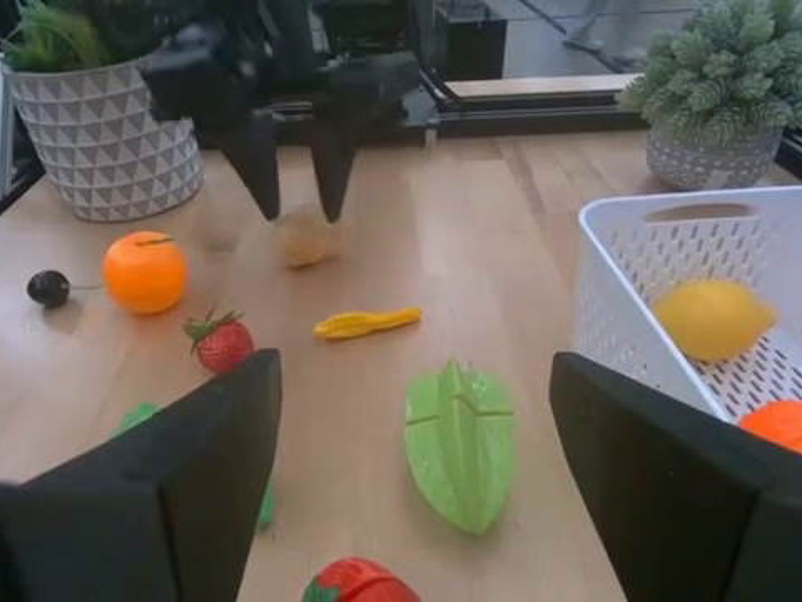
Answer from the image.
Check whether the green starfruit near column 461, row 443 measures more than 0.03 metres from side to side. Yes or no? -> Yes.
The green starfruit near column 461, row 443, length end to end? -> Around 7.4 centimetres long.
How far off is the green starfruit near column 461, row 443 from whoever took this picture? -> 23.0 centimetres.
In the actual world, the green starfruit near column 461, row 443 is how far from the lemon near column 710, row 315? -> I get 15.6 centimetres.
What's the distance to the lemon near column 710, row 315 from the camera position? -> It's about 28.0 centimetres away.
